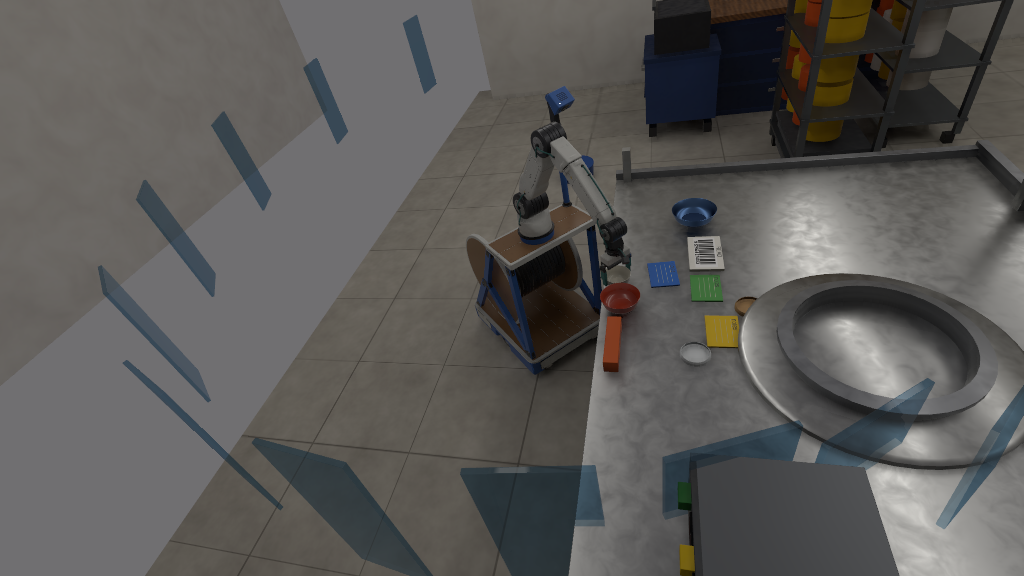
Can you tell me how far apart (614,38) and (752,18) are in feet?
5.682

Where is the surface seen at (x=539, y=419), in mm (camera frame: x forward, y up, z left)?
(2608, -692, -145)

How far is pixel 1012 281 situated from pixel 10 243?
5976 millimetres

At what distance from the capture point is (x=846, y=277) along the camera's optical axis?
176.6 centimetres

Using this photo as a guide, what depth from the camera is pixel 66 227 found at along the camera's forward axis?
13.781 feet

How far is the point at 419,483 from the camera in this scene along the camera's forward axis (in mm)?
2462

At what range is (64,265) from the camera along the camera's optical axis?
4.185 metres

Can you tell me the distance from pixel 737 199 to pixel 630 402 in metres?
1.248

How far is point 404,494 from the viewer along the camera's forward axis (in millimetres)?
2432

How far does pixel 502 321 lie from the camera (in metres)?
3.009

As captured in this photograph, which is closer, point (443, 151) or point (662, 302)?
point (662, 302)

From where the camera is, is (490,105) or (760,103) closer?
(760,103)

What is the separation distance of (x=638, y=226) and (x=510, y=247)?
23.92 inches

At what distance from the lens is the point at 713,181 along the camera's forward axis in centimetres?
244.9

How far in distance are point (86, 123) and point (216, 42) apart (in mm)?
1895

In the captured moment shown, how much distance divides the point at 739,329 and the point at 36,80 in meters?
5.476

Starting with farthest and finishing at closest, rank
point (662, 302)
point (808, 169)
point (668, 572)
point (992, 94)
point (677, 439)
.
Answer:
point (992, 94) > point (808, 169) > point (662, 302) > point (677, 439) > point (668, 572)

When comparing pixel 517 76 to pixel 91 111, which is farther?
pixel 517 76

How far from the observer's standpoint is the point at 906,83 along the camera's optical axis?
3.723 metres

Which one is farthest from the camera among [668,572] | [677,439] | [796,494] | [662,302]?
[662,302]

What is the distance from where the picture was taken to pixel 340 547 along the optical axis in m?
2.292

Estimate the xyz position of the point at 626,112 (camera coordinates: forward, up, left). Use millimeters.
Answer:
(5333, 1890, -1233)

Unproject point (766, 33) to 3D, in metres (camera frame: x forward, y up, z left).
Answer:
(4.309, 2.214, -2.214)
